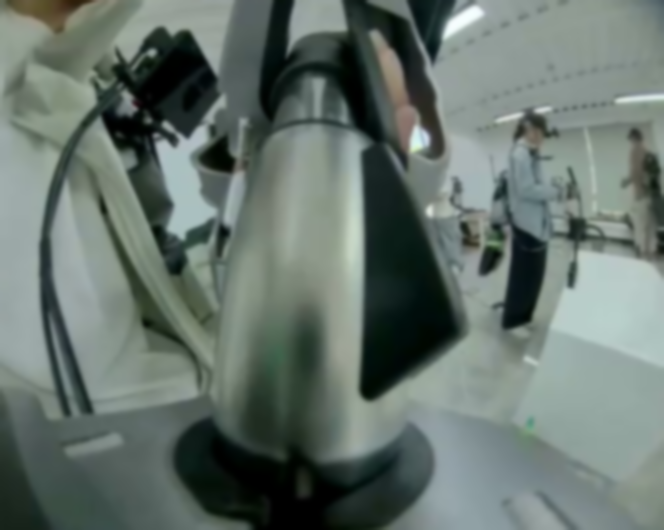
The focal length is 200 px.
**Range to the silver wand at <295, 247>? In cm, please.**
5.2cm

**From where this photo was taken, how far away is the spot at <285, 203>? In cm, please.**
5.5cm

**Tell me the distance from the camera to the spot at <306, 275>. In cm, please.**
5.0cm

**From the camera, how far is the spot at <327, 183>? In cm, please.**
5.7cm

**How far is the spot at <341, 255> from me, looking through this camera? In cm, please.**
5.4cm

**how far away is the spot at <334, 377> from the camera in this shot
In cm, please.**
4.5cm

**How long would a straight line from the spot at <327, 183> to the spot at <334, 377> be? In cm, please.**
5.2cm

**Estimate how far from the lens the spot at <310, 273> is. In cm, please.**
5.0cm

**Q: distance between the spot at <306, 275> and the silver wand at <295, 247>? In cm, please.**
0.8cm

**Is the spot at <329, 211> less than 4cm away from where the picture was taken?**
no

